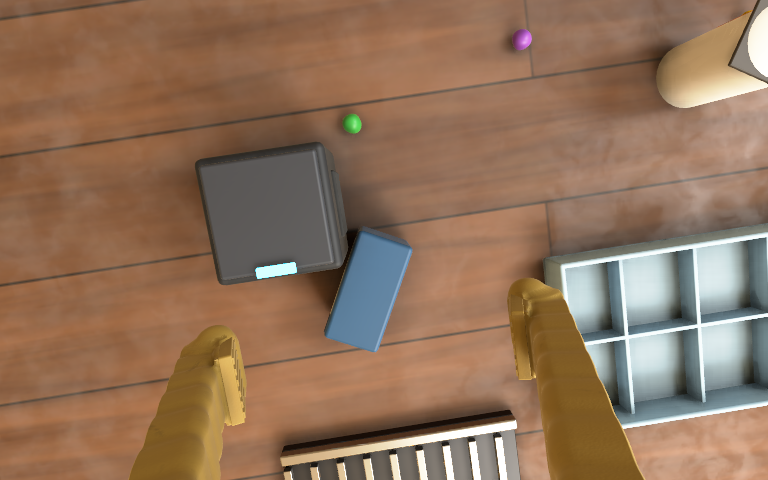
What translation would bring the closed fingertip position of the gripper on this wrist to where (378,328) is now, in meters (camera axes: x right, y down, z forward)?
(-0.001, 0.025, 0.140)

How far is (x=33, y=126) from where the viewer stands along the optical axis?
15.56 inches

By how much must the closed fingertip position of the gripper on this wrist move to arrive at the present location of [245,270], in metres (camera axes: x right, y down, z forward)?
(-0.101, -0.029, 0.093)

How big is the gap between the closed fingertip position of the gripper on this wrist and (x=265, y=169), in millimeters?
159

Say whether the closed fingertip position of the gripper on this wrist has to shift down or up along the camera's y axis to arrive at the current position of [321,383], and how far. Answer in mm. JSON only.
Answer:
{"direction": "down", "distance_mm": 95}

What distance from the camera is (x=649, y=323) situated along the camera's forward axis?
42.9cm

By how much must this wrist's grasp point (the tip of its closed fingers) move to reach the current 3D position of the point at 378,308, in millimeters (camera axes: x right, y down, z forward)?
(-1, 7, 138)

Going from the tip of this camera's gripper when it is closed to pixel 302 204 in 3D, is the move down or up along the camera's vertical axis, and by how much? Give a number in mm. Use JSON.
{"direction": "up", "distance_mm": 79}

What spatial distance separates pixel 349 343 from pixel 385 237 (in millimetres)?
98

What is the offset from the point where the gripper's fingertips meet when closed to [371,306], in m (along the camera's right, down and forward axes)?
(-0.007, 0.005, 0.138)

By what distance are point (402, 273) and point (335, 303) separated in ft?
0.209

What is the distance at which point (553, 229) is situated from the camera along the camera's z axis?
423mm

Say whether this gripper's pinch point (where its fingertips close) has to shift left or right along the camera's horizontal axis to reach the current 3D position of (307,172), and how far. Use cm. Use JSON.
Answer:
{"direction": "left", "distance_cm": 5.3}

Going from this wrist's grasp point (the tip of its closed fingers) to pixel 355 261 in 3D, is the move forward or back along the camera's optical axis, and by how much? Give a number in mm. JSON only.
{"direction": "forward", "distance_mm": 133}

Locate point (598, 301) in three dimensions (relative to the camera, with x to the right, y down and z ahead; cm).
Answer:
(21.7, 6.2, 42.6)

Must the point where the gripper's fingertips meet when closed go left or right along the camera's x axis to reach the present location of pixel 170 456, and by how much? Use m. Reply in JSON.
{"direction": "left", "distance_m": 0.055}

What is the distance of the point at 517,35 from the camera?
38.7 cm

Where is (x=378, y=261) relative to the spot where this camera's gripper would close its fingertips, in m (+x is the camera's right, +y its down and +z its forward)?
(-0.001, -0.034, 0.133)

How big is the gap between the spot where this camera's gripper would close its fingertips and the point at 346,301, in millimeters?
139

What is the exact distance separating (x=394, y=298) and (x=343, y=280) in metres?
0.047
